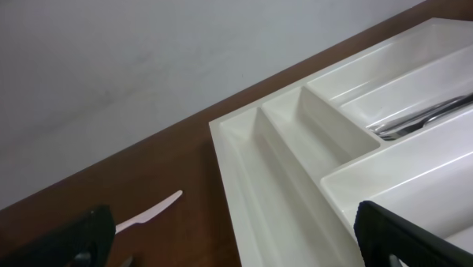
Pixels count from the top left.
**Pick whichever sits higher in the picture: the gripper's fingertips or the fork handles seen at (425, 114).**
the fork handles seen at (425, 114)

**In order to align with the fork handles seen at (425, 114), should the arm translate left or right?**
right

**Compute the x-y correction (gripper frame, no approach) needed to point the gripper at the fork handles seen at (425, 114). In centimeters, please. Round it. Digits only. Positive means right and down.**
25, 6

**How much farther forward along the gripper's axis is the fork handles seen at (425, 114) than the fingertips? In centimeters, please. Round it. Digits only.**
23

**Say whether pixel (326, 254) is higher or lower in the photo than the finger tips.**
lower

